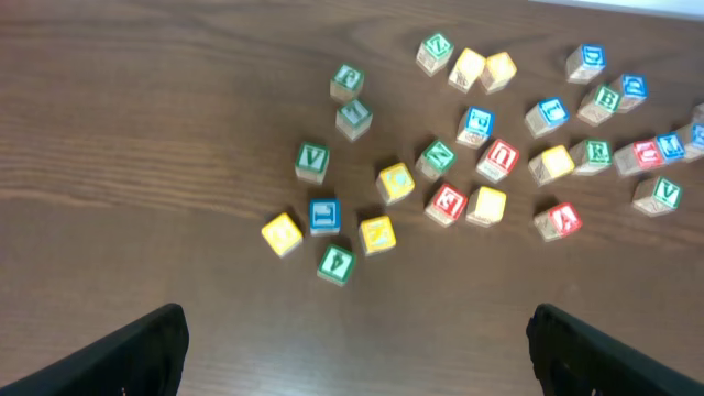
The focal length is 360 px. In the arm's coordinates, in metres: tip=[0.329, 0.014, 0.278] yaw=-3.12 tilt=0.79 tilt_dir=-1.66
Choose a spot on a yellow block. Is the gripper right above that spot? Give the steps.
Yellow block: pixel (377, 230)
Going straight down, the gripper lands at: (323, 320)
Error right in the picture ≈ 0.051 m
Error up in the picture ≈ 0.087 m
Picture right, in the arm's axes = (cos(yaw), sin(yaw)) = (cos(-3.12), sin(-3.12)) = (-1.000, -0.022)
Picture up, in the arm's axes = (-sin(yaw), cos(yaw)) = (0.022, -1.000)
Move = error right * picture right + error up * picture up = 0.051 * (-1.000, -0.022) + 0.087 * (0.022, -1.000) = (-0.049, -0.088) m
New position = tip + move = (0.329, 0.014) + (-0.049, -0.088) = (0.280, -0.074) m
Distance to move = sqrt((-0.049)^2 + (-0.088)^2) = 0.101 m
Lined up (within 0.02 m)? 0.101 >= 0.02, so no
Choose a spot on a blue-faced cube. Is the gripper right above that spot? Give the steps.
Blue-faced cube: pixel (477, 119)
Going straight down, the gripper lands at: (323, 320)
Error right in the picture ≈ 0.168 m
Error up in the picture ≈ 0.218 m
Picture right, in the arm's axes = (cos(yaw), sin(yaw)) = (cos(-3.12), sin(-3.12)) = (-1.000, -0.022)
Picture up, in the arm's axes = (-sin(yaw), cos(yaw)) = (0.022, -1.000)
Move = error right * picture right + error up * picture up = 0.168 * (-1.000, -0.022) + 0.218 * (0.022, -1.000) = (-0.163, -0.222) m
New position = tip + move = (0.329, 0.014) + (-0.163, -0.222) = (0.166, -0.208) m
Distance to move = sqrt((-0.163)^2 + (-0.222)^2) = 0.275 m
Lined up (within 0.02 m)? 0.275 >= 0.02, so no
